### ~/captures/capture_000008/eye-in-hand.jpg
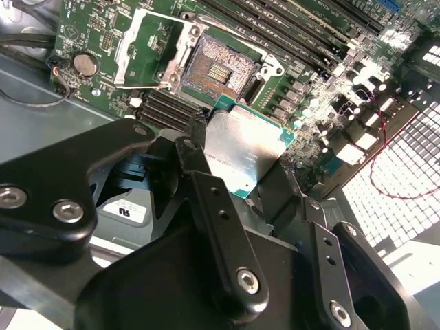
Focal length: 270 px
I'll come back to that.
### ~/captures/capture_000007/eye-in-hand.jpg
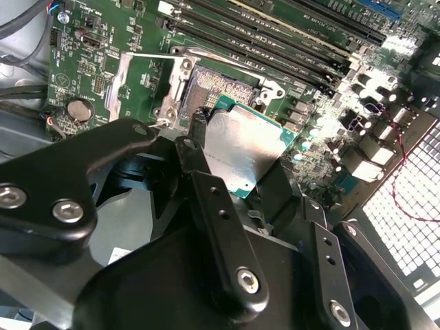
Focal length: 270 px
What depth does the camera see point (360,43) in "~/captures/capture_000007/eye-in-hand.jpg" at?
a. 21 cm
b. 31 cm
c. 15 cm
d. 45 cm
a
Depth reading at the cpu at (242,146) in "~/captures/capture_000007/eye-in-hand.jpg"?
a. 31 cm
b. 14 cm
b
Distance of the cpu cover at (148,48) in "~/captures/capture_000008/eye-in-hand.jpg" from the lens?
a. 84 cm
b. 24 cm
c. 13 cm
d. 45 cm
b
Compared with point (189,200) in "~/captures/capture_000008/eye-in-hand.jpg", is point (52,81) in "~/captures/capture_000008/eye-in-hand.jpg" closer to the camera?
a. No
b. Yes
a
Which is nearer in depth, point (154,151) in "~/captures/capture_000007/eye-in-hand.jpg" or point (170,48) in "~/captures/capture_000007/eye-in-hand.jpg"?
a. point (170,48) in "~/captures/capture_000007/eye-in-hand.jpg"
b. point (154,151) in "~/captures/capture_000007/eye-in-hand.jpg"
b
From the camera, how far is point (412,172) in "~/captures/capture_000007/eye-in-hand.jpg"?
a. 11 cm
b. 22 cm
b
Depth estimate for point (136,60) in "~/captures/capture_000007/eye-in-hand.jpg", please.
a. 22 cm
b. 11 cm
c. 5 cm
a
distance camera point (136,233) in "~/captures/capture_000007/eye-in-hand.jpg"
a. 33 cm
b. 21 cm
b
